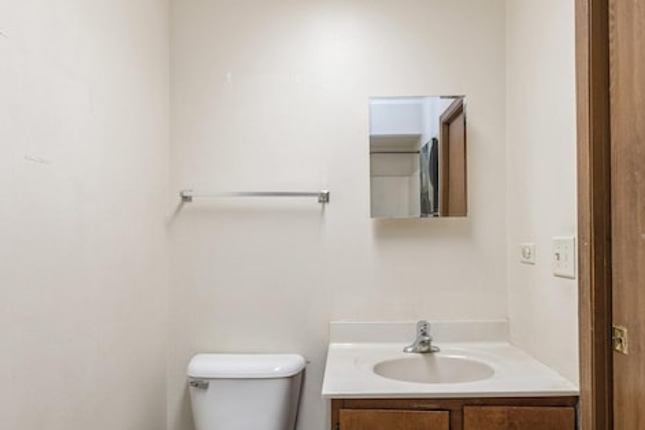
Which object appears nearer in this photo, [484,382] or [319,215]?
[484,382]

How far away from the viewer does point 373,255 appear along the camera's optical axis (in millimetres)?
1896

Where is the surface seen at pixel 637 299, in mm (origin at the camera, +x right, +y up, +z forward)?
(759, -203, 1051)

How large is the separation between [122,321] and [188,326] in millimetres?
432

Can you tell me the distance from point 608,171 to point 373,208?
0.86 meters

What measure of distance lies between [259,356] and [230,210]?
620 mm

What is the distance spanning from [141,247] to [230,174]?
0.48 m

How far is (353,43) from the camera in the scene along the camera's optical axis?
1923mm

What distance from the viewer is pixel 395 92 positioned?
191cm

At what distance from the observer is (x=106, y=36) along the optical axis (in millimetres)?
1447

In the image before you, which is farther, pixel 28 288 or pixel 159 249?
pixel 159 249

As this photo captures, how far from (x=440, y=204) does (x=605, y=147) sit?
2.27 ft

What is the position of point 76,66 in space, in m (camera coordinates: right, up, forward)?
(-0.67, 0.40, 1.28)

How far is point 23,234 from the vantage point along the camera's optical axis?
1050mm

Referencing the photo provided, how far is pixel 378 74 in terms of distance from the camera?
1917 mm

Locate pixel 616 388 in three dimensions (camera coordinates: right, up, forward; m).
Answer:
(0.77, -0.45, 1.14)

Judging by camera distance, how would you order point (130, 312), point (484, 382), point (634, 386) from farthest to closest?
point (130, 312) > point (484, 382) > point (634, 386)

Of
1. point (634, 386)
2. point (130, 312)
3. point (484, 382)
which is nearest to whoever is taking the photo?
point (634, 386)

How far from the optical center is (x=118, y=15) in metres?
1.53

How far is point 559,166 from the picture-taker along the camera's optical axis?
1392 mm

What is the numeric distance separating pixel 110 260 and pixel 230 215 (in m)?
0.58

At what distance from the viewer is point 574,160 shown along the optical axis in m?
1.29

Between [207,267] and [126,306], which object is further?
[207,267]
